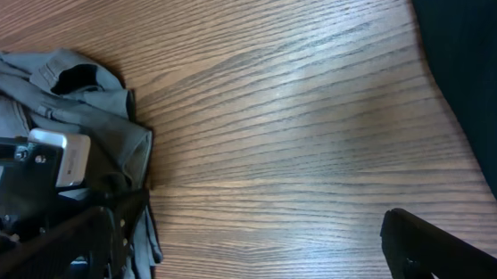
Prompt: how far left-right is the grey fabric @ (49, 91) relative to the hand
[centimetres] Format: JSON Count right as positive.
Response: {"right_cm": -21.4}

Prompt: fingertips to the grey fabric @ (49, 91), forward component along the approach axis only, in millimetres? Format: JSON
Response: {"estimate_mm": 220}

